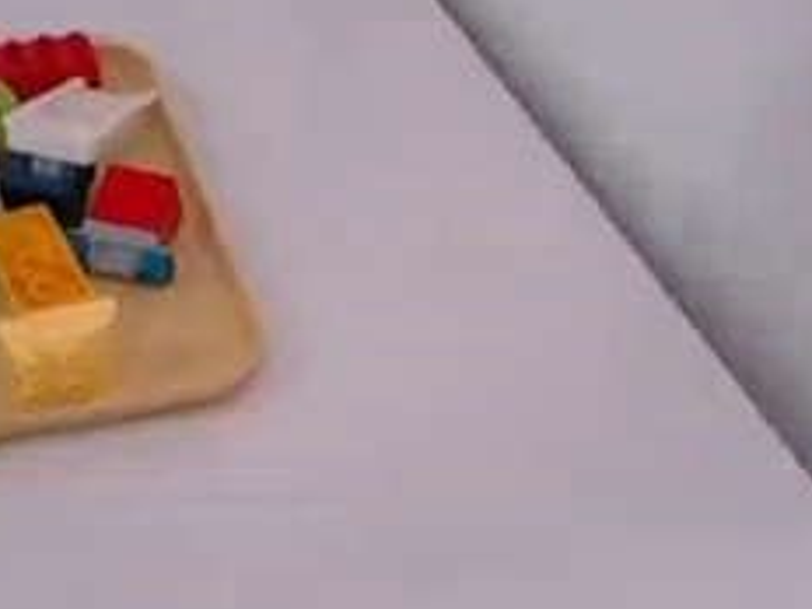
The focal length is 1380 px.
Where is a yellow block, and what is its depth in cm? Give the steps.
Position in the image: (61, 355)
Endpoints: (9, 368), (115, 344)
Apparent size = sqrt((115 - 9)^2 + (368 - 344)^2) = 109 px
Physical size: about 4.2 cm
Distance from the camera = focal length * physical size / apparent size = 1380 * 4.2 / 109 = 53.2 cm
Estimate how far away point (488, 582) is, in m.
0.491
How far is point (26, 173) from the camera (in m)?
0.605
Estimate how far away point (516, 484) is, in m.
0.525
